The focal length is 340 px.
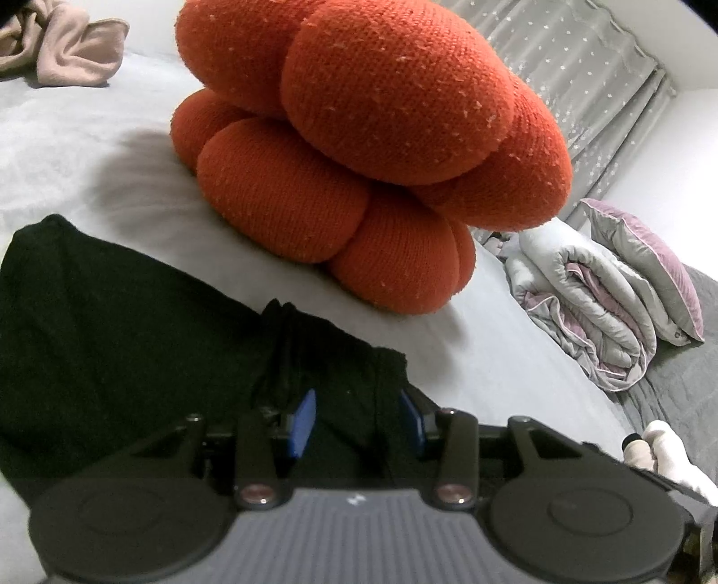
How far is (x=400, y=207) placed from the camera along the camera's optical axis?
227 millimetres

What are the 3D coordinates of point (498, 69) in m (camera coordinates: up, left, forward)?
(0.119, -0.069, 0.119)

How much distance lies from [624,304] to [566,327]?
185 millimetres

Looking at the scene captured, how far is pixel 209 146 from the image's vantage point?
196mm

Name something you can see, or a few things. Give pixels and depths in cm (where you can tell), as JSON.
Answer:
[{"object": "big orange knitted pumpkin cushion", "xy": [359, 148], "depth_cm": 15.1}, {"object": "pale grey bed", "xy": [471, 360], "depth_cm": 31.0}, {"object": "crumpled beige cloth", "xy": [66, 49]}, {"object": "rolled grey-and-pink quilt", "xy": [588, 305], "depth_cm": 67.2}, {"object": "black garment", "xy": [112, 341], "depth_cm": 10.9}, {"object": "mauve pillow", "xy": [651, 260]}]

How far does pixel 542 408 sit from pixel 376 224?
293 millimetres

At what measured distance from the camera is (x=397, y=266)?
238mm

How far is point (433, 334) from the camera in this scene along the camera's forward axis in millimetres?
300

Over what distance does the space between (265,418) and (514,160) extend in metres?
0.17

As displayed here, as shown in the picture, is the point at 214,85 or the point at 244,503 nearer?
the point at 244,503

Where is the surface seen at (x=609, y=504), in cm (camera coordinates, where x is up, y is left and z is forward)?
(-3.8, -5.2, 4.5)

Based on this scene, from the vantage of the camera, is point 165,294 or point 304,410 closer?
point 304,410

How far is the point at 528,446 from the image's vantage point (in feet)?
0.25

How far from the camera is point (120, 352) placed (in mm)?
108

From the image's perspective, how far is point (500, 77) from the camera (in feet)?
0.39

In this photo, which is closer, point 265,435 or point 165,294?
point 265,435

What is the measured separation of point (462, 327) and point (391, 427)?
0.766 feet

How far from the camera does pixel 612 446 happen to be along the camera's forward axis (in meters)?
0.43
